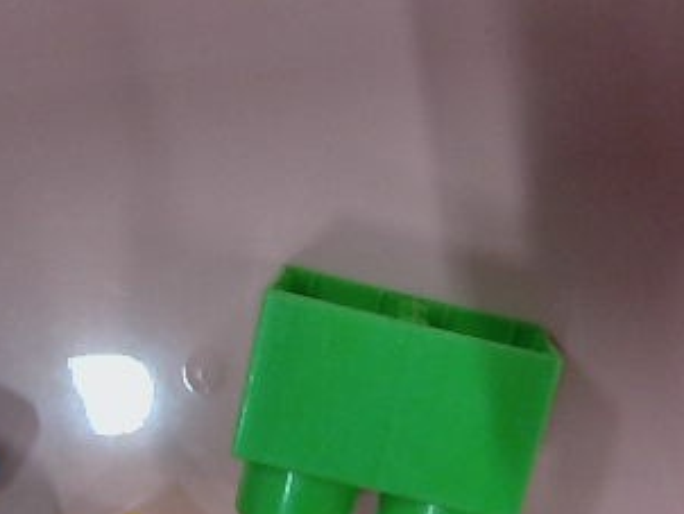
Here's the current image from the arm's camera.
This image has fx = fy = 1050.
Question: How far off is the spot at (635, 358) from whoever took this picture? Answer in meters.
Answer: 0.243 m

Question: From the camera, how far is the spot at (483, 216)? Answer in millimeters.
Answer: 241 mm

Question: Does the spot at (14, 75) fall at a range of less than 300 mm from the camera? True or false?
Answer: true

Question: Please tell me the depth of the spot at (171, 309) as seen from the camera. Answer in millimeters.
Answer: 250 mm

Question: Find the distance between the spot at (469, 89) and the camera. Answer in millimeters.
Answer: 238 mm

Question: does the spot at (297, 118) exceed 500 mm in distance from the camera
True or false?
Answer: false

